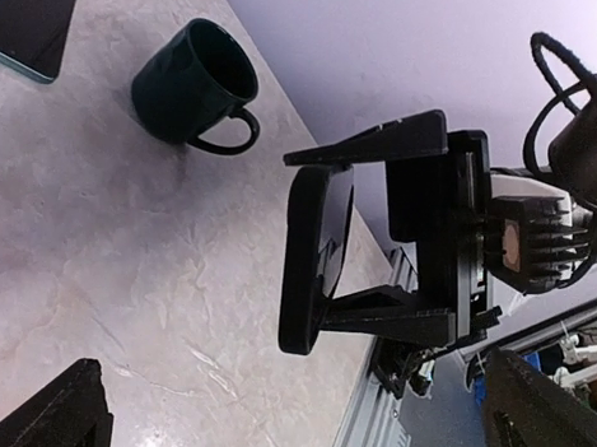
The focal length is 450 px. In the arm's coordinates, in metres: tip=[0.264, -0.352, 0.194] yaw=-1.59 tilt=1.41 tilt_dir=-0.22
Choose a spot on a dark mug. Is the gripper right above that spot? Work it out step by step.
Dark mug: at (199, 82)
Where the gripper would land: (14, 438)
Gap right in the picture ≈ 0.018 m
Gap up in the picture ≈ 0.270 m
Picture right, in the arm's axes = (cos(yaw), sin(yaw)) = (cos(-1.59), sin(-1.59)) = (-0.019, -1.000)
Picture up, in the arm's axes = (-sin(yaw), cos(yaw)) = (1.000, -0.019)
Move = gap right × picture right + gap up × picture up = 0.018 × (-0.019, -1.000) + 0.270 × (1.000, -0.019) = (0.270, -0.023) m
Target = tip + move = (0.264, -0.352) + (0.270, -0.023) = (0.534, -0.375) m
Length of the move = √(0.270² + (-0.023)²) = 0.271 m
Lined up (within 0.02 m)? 0.271 ≥ 0.02, so no
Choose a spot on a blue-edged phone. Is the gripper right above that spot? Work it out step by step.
Blue-edged phone: at (26, 31)
Where the gripper would land: (14, 438)
Gap right in the picture ≈ -0.116 m (measured parallel to the ground, though from here the point appears right of the landing spot)
Gap up in the picture ≈ 0.258 m
Picture right, in the arm's axes = (cos(yaw), sin(yaw)) = (cos(-1.59), sin(-1.59)) = (-0.019, -1.000)
Picture up, in the arm's axes = (-sin(yaw), cos(yaw)) = (1.000, -0.019)
Move = gap right × picture right + gap up × picture up = -0.116 × (-0.019, -1.000) + 0.258 × (1.000, -0.019) = (0.260, 0.111) m
Target = tip + move = (0.264, -0.352) + (0.260, 0.111) = (0.524, -0.241) m
Length of the move = √(0.260² + 0.111²) = 0.283 m
Lined up (within 0.02 m)? 0.283 ≥ 0.02, so no
